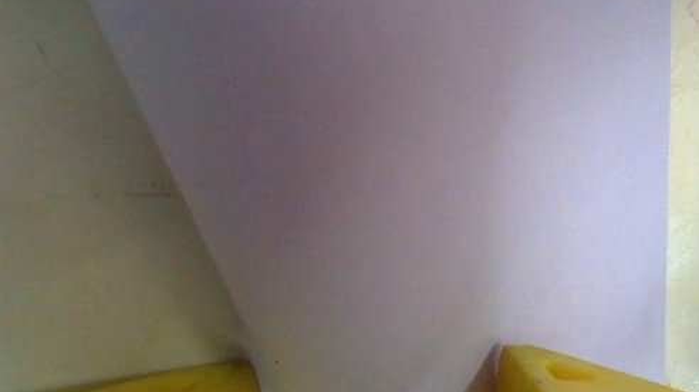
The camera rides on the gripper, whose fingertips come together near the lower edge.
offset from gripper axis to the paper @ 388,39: Right: 3 mm, up: 54 mm.
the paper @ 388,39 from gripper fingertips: 55 mm.
